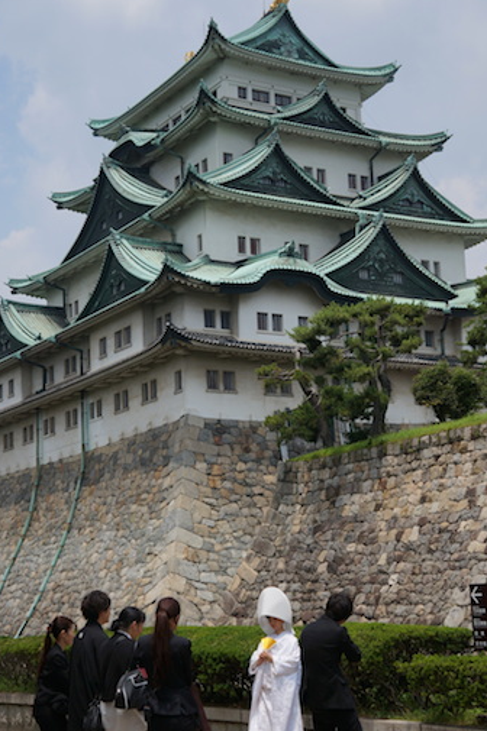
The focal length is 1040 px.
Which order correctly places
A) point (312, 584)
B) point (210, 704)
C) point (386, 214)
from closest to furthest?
point (210, 704), point (312, 584), point (386, 214)

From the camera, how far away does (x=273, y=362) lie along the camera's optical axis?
2976cm

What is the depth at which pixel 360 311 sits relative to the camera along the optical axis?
2631cm

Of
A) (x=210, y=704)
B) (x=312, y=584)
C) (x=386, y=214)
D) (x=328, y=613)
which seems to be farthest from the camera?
(x=386, y=214)

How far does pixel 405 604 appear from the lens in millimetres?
21360

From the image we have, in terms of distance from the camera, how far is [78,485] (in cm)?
3333

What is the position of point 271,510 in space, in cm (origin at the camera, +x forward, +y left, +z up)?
(2741, -75, -382)

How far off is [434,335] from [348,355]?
4.00m

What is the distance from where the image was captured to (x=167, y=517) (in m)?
28.0

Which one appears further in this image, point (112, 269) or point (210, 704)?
point (112, 269)

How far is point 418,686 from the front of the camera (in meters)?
11.0

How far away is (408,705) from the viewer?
38.0ft

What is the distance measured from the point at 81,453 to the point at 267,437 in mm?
7323

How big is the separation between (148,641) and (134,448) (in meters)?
22.5

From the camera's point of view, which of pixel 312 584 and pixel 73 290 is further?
pixel 73 290

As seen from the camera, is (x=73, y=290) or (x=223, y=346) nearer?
(x=223, y=346)

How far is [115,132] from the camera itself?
43.5 m

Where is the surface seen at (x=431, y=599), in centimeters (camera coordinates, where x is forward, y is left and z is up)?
(2067, -373, -467)

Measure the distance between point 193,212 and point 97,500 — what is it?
954 cm

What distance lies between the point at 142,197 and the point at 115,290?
171 inches

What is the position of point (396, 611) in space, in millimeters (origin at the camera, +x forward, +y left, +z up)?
(21478, -3160, -5091)

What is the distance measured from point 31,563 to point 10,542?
2.70m

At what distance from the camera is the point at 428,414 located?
106 ft
